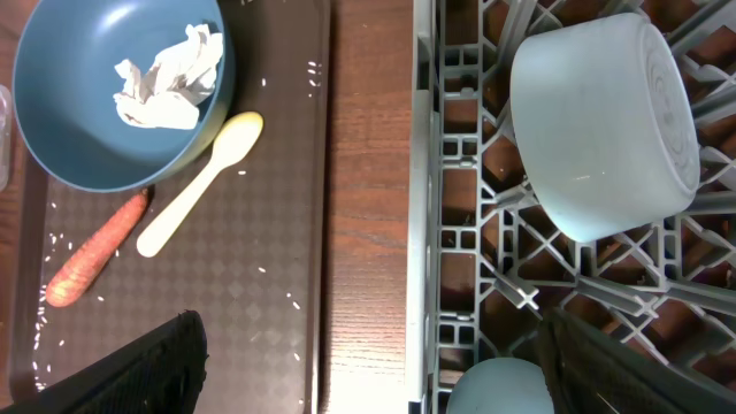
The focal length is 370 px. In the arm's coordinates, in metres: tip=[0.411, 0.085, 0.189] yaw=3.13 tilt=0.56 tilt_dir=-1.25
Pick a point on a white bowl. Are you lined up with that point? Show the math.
White bowl: pixel (604, 127)
Going straight down, the gripper lands at: (403, 293)
Error right in the picture ≈ 0.087 m
Error up in the picture ≈ 0.074 m
Picture right, in the arm's axes = (cos(yaw), sin(yaw)) = (cos(3.13), sin(3.13)) = (-1.000, 0.012)
Picture up, in the arm's axes = (-sin(yaw), cos(yaw)) = (-0.012, -1.000)
Move = error right × picture right + error up × picture up = 0.087 × (-1.000, 0.012) + 0.074 × (-0.012, -1.000) = (-0.088, -0.073) m
Target = tip + move = (0.411, 0.085) + (-0.088, -0.073) = (0.323, 0.012) m
Length of the move = √((-0.088)² + (-0.073)²) = 0.114 m
Lined up (within 0.02 m)? 0.114 ≥ 0.02, so no
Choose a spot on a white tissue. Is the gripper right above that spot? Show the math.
White tissue: pixel (159, 98)
Going straight down, the gripper lands at: (403, 293)
Error right in the picture ≈ -0.201 m
Error up in the picture ≈ 0.139 m
Picture right, in the arm's axes = (cos(yaw), sin(yaw)) = (cos(3.13), sin(3.13)) = (-1.000, 0.012)
Picture up, in the arm's axes = (-sin(yaw), cos(yaw)) = (-0.012, -1.000)
Move = error right × picture right + error up × picture up = -0.201 × (-1.000, 0.012) + 0.139 × (-0.012, -1.000) = (0.199, -0.141) m
Target = tip + move = (0.411, 0.085) + (0.199, -0.141) = (0.610, -0.056) m
Length of the move = √(0.199² + (-0.141)²) = 0.244 m
Lined up (within 0.02 m)? 0.244 ≥ 0.02, so no
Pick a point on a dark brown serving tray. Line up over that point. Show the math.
Dark brown serving tray: pixel (234, 270)
Going straight down, the gripper lands at: (403, 293)
Error right in the picture ≈ -0.153 m
Error up in the picture ≈ 0.000 m
Picture right, in the arm's axes = (cos(yaw), sin(yaw)) = (cos(3.13), sin(3.13)) = (-1.000, 0.012)
Picture up, in the arm's axes = (-sin(yaw), cos(yaw)) = (-0.012, -1.000)
Move = error right × picture right + error up × picture up = -0.153 × (-1.000, 0.012) + 0.000 × (-0.012, -1.000) = (0.153, -0.002) m
Target = tip + move = (0.411, 0.085) + (0.153, -0.002) = (0.564, 0.083) m
Length of the move = √(0.153² + (-0.002)²) = 0.153 m
Lined up to begin with (within 0.02 m)? 0.153 ≥ 0.02, so no
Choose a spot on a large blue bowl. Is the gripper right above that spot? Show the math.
Large blue bowl: pixel (106, 155)
Going straight down, the gripper lands at: (403, 293)
Error right in the picture ≈ -0.275 m
Error up in the picture ≈ 0.101 m
Picture right, in the arm's axes = (cos(yaw), sin(yaw)) = (cos(3.13), sin(3.13)) = (-1.000, 0.012)
Picture up, in the arm's axes = (-sin(yaw), cos(yaw)) = (-0.012, -1.000)
Move = error right × picture right + error up × picture up = -0.275 × (-1.000, 0.012) + 0.101 × (-0.012, -1.000) = (0.274, -0.104) m
Target = tip + move = (0.411, 0.085) + (0.274, -0.104) = (0.685, -0.019) m
Length of the move = √(0.274² + (-0.104)²) = 0.293 m
Lined up (within 0.02 m)? 0.293 ≥ 0.02, so no
